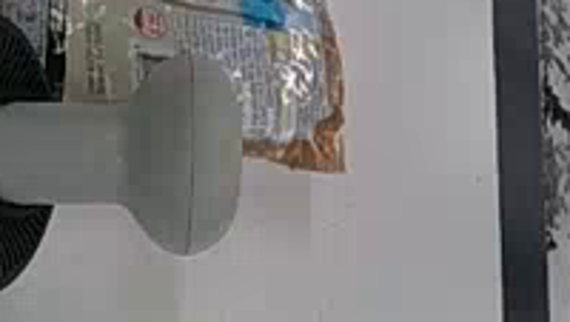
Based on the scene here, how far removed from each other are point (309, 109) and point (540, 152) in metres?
2.181

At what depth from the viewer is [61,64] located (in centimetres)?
24.1

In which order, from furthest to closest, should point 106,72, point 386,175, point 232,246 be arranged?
1. point 386,175
2. point 232,246
3. point 106,72

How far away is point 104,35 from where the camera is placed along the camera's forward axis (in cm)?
25.5

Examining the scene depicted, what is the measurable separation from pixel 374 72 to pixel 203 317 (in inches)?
8.86

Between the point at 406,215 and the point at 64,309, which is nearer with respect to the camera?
the point at 64,309

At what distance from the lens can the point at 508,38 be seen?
2.248 meters

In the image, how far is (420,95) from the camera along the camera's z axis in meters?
0.500

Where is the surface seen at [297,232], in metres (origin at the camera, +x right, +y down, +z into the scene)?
(0.007, 0.045, 0.393)

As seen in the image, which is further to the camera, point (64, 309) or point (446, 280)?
point (446, 280)

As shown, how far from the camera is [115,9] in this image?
26.1cm

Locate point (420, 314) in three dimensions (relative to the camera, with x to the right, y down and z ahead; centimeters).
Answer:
(9.9, 11.4, 47.1)

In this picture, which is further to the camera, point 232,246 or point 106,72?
point 232,246

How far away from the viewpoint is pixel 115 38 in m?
0.259

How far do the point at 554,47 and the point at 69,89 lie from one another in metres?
2.566

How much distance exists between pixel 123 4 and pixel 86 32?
0.024 m

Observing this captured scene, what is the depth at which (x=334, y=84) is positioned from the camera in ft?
1.143

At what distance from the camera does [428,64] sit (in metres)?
0.513

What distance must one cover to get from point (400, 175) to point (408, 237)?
0.047 metres

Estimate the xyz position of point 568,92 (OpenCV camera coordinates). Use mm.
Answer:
(1122, -275, 2538)

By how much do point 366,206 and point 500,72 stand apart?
74.57 inches

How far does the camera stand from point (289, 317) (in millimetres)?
382

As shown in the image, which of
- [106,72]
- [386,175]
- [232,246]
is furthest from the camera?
[386,175]
